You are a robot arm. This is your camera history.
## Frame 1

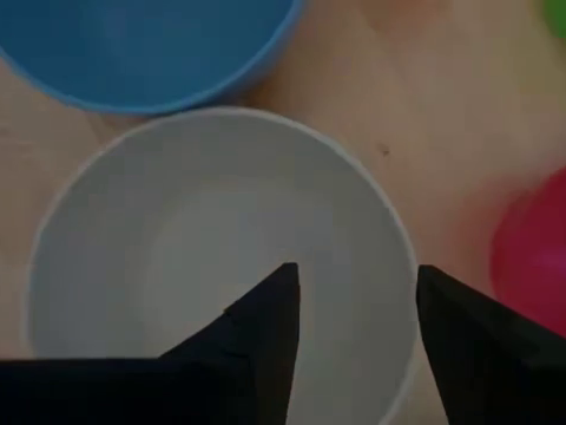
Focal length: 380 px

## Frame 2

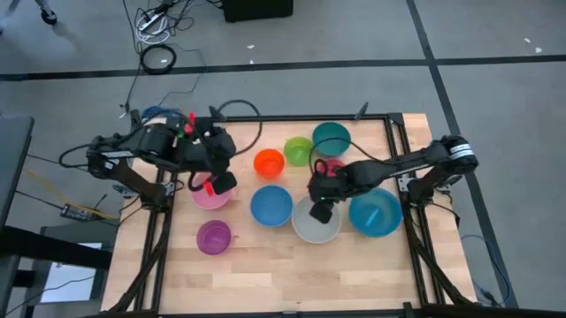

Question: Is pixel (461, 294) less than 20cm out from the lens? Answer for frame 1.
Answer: Yes

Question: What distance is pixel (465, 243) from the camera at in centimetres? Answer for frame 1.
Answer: 21.4cm

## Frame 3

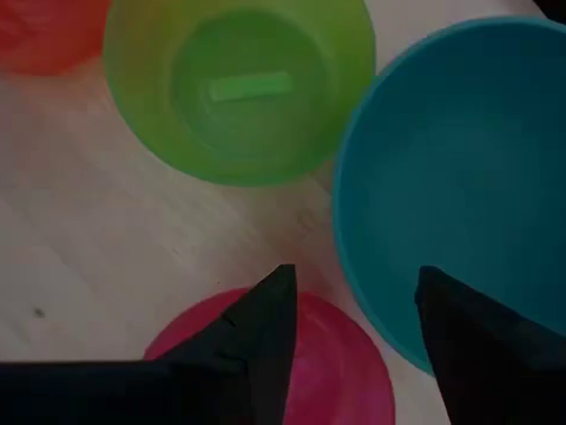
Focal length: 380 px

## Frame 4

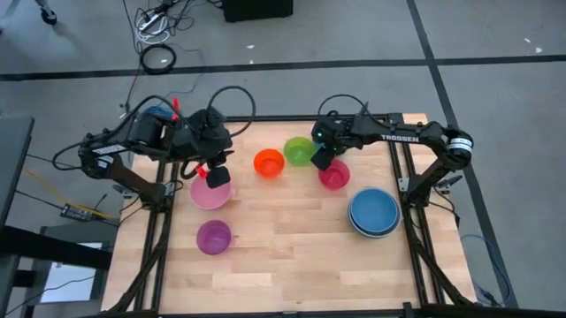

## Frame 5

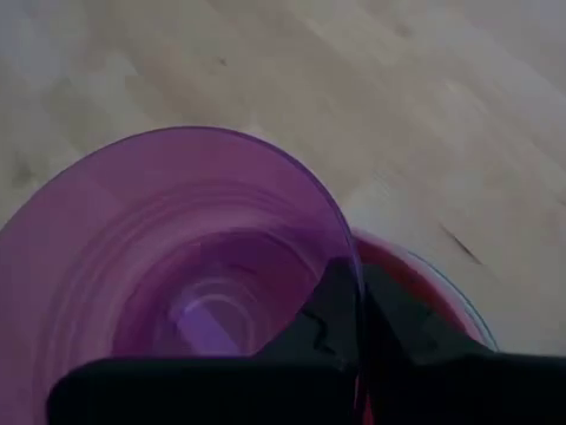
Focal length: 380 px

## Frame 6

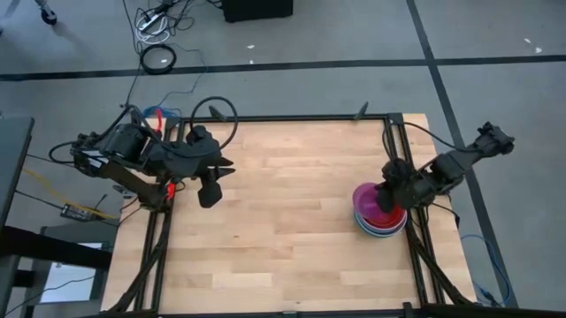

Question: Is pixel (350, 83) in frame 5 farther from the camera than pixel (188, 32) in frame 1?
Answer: Yes

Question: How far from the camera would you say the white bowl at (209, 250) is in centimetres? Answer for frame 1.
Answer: 23.1cm

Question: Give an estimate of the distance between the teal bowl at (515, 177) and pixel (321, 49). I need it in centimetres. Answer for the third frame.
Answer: 12.9cm

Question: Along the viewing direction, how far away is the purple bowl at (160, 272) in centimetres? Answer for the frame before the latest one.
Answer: 15.5cm

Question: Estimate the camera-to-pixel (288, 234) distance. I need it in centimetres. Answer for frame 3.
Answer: 21.7cm

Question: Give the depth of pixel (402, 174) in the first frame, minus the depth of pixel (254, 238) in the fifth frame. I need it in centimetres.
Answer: 6.9cm

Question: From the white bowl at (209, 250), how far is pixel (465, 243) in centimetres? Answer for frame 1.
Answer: 14.9cm

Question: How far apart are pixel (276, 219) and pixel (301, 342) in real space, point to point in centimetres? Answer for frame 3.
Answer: 6.9cm

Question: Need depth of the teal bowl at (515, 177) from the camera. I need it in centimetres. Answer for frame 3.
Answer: 20.1cm

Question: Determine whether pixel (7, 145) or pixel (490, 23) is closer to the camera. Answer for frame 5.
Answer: Pixel (490, 23)

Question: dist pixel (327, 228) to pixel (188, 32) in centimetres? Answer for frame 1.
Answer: 13.9cm

